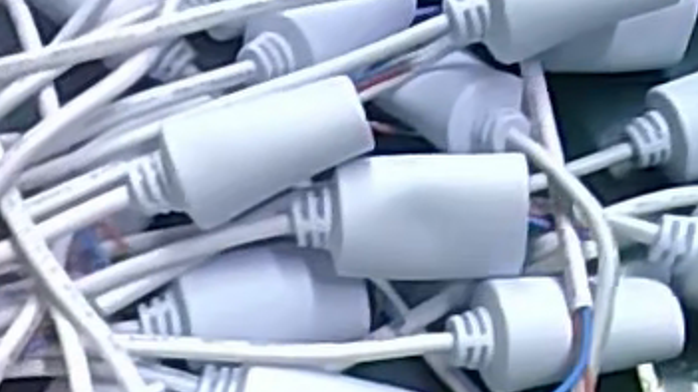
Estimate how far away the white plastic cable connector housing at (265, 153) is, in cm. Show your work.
Opposite edges: (130, 193), (366, 114)
True size ~ 5.3 cm
Size in pixels = sqrt((366 - 130)**2 + (193 - 114)**2) = 249 px
Focal length ~ 1200 px
Distance from the camera = focal length * true size / size in pixels = 1200 * 5.3 / 249 = 25.5 cm
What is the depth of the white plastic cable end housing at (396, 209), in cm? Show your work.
Opposite edges: (291, 219), (529, 216)
True size ~ 5.3 cm
Size in pixels = sqrt((529 - 291)**2 + (219 - 216)**2) = 238 px
Distance from the camera = focal length * true size / size in pixels = 1200 * 5.3 / 238 = 26.7 cm
